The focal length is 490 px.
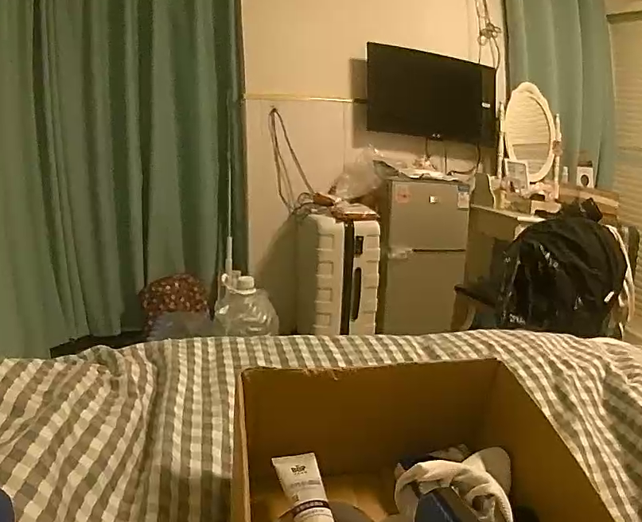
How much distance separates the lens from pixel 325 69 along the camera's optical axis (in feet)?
7.328

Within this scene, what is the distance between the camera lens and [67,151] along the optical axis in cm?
198.9

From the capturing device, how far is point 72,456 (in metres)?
0.286

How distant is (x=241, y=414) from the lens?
0.937ft

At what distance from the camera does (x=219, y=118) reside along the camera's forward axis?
2.241 meters

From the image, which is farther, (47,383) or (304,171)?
(304,171)

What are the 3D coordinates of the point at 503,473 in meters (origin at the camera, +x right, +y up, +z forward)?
(0.146, -0.150, 0.329)

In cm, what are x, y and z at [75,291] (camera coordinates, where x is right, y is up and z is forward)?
(-113.8, -11.8, 208.0)

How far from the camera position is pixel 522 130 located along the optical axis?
97.16 inches

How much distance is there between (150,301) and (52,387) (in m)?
1.892

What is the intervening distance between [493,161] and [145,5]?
188.2 centimetres

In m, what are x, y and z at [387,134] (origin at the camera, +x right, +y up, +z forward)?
(0.339, 0.624, 2.345)

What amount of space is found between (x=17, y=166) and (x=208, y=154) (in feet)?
2.926

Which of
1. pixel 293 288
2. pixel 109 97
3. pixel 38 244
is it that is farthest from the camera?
pixel 293 288

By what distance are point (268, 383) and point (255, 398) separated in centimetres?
1.5

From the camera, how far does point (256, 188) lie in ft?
7.428

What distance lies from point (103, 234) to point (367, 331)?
50.12 inches

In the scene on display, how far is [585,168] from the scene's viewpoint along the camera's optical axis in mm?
2622

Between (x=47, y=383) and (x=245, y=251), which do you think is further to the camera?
(x=245, y=251)

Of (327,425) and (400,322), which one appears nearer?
(327,425)

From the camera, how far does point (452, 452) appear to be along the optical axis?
1.267ft

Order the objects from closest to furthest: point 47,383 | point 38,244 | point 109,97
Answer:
1. point 47,383
2. point 38,244
3. point 109,97

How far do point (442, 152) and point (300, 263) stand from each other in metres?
0.960
